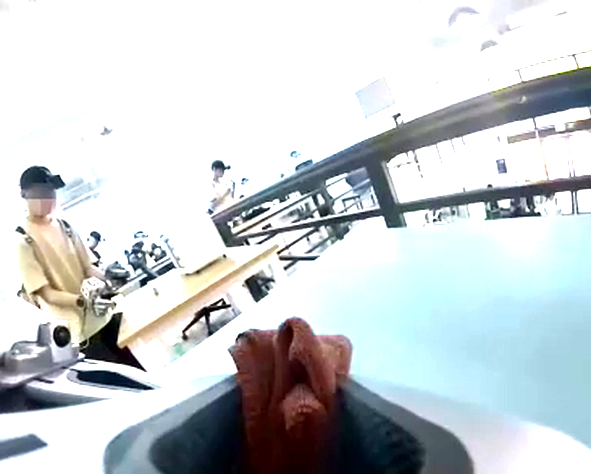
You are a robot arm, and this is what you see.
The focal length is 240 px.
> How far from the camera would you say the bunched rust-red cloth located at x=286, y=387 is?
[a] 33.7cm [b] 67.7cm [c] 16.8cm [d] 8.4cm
d
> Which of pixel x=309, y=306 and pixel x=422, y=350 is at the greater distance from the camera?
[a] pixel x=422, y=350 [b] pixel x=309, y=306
b
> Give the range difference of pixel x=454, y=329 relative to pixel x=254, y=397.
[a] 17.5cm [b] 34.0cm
a
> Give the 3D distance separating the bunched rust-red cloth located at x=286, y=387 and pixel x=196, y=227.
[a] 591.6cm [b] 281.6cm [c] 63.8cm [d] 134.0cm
d
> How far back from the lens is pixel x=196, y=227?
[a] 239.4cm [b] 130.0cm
b
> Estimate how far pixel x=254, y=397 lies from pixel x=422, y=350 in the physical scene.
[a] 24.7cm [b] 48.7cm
a
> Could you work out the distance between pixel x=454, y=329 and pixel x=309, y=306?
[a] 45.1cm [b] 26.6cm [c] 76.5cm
b
